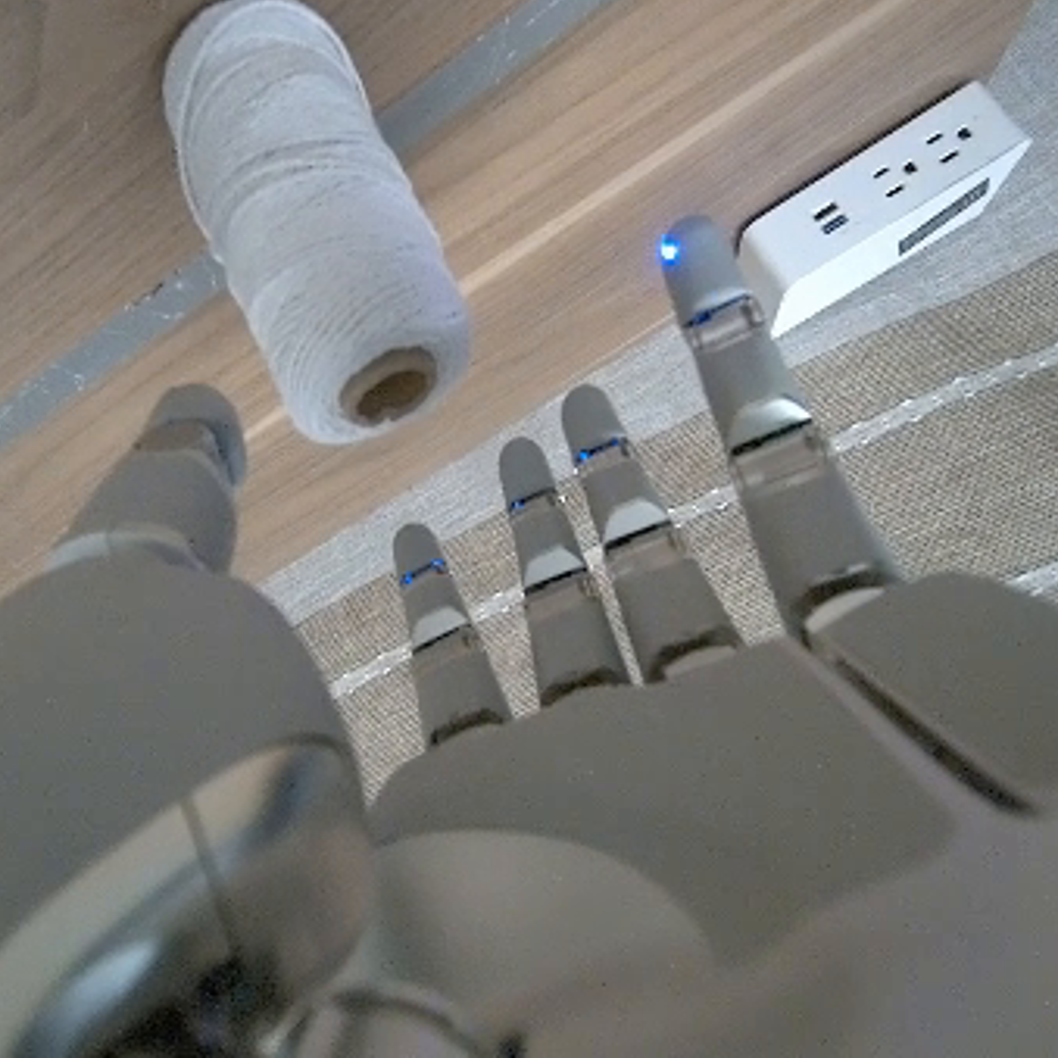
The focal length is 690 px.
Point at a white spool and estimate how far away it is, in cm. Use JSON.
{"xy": [298, 188], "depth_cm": 15.1}
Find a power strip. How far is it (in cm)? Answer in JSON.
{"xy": [909, 188], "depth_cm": 36.8}
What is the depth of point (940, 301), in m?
0.419
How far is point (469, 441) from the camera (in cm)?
48.0
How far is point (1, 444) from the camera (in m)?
0.271
